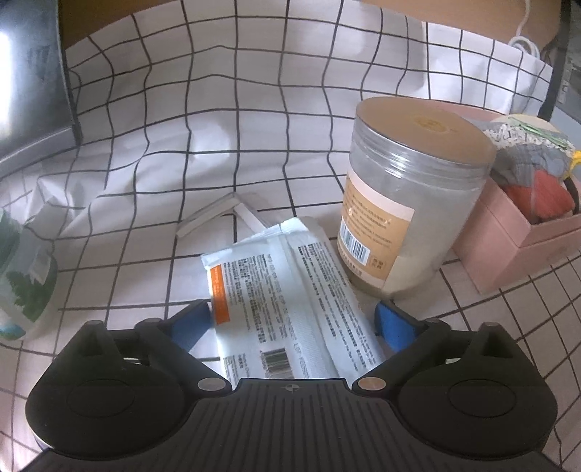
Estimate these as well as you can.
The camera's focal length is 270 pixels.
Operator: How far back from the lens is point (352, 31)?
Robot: 20 centimeters
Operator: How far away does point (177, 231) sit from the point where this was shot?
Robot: 20 centimeters
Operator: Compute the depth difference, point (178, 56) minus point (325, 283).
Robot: 7 centimeters
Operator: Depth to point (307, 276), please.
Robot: 15 centimeters
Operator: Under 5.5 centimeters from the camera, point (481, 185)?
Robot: no
